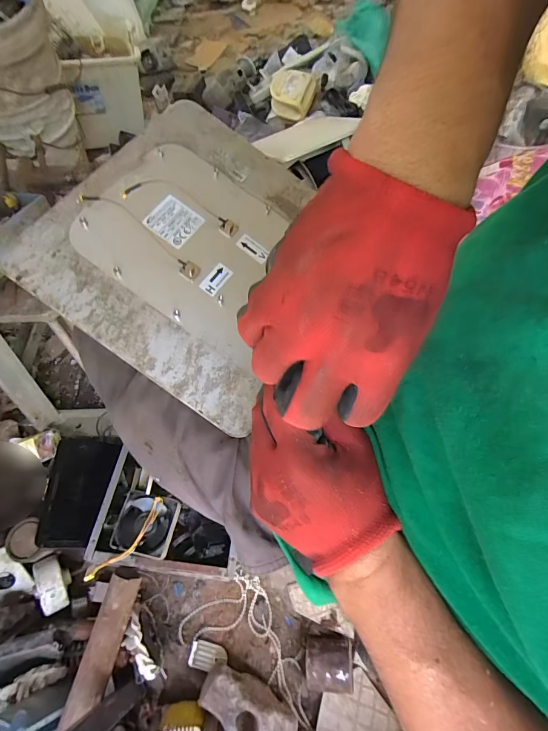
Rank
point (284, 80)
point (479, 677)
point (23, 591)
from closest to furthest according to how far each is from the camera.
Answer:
1. point (479, 677)
2. point (23, 591)
3. point (284, 80)

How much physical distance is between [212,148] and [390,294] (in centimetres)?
37.2

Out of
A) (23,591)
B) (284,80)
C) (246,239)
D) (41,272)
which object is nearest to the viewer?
(41,272)

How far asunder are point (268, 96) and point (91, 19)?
0.590m

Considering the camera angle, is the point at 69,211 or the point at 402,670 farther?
the point at 69,211

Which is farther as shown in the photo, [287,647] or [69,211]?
[287,647]

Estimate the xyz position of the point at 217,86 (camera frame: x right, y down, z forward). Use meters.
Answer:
(-0.190, -0.918, 1.195)

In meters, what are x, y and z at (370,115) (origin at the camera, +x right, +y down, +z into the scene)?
(0.044, -0.113, 0.165)

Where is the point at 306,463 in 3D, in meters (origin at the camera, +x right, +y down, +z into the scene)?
(0.019, 0.057, 0.202)

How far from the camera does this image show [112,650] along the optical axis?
0.518 meters

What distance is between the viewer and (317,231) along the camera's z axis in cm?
17.4

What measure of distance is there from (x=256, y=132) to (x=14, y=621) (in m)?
1.402

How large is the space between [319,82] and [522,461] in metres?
1.396

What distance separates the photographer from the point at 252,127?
116.7 centimetres

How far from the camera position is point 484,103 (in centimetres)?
15.3

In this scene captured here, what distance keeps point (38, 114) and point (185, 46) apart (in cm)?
110.1

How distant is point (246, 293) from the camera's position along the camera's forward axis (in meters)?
0.393

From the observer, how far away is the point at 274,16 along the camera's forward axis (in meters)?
1.696

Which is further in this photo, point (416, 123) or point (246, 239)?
point (246, 239)

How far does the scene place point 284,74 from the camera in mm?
1146

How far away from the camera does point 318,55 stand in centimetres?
119.5

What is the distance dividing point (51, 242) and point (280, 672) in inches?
29.76

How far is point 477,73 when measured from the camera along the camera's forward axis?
0.495ft
